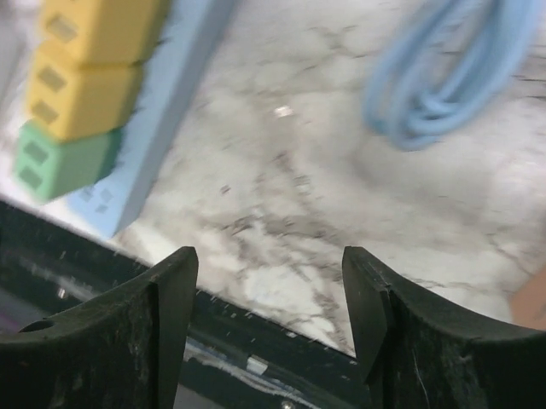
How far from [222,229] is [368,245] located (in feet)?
0.328

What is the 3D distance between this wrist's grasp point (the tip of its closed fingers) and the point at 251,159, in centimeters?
8.9

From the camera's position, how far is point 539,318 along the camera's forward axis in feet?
0.533

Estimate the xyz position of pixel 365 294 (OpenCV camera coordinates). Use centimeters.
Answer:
(2.8, 2.7, 11.0)

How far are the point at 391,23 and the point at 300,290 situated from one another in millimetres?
168

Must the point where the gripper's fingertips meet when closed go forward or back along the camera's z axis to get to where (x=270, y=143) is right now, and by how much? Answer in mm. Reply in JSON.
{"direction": "forward", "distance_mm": 65}

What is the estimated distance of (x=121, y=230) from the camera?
10.67 inches

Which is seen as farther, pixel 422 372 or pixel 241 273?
pixel 241 273

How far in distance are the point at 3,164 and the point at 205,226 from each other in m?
0.203

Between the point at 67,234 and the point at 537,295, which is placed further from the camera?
the point at 67,234

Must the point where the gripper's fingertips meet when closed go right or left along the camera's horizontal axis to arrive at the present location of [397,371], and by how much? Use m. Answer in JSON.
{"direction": "right", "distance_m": 0.029}

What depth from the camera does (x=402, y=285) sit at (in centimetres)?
9.8

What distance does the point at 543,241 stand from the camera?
175mm

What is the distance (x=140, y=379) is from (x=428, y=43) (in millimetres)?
142

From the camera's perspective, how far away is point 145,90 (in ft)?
0.651

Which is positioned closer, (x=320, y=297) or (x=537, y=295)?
(x=537, y=295)

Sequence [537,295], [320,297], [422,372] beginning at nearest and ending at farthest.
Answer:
[422,372]
[537,295]
[320,297]

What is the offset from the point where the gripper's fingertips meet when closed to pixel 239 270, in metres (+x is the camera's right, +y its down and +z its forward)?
(-0.023, 0.028, 0.116)

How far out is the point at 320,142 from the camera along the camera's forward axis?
0.662 ft

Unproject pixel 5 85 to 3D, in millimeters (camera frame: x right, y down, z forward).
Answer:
(-198, -88, 280)

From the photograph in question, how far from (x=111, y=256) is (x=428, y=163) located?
26.4 centimetres

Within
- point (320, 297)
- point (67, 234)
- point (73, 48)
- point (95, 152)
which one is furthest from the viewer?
point (67, 234)

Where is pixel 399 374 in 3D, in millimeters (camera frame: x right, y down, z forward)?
(28, 38, 80)

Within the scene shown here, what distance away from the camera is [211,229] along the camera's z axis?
26.0 centimetres

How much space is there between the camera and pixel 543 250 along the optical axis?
0.177 m

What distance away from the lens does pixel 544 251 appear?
0.177m
